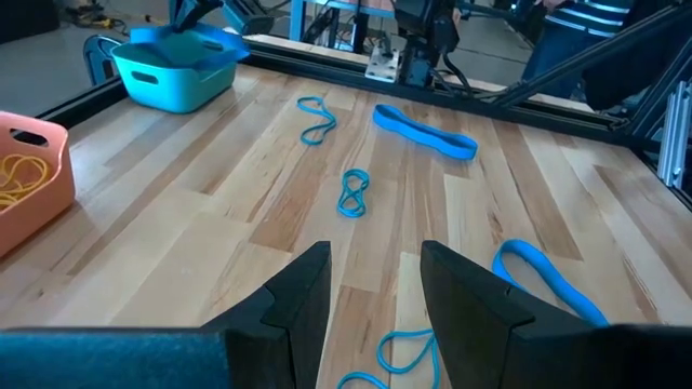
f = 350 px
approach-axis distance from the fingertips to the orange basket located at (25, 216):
0.124m
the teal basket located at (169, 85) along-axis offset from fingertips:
0.312m
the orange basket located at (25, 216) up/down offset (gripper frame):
down by 0.039m
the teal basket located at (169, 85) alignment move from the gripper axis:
left by 0.212m, then up by 0.040m
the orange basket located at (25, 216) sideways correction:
left by 0.234m
